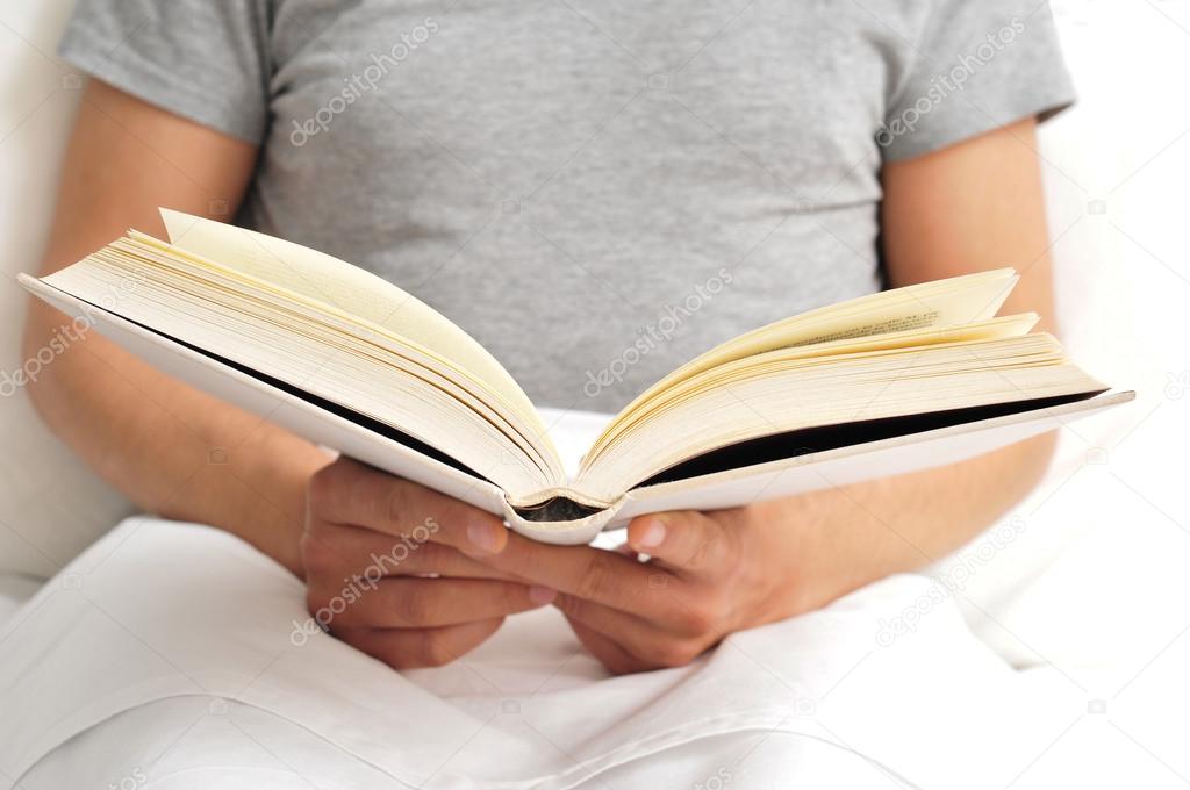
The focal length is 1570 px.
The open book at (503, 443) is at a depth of 428 mm.
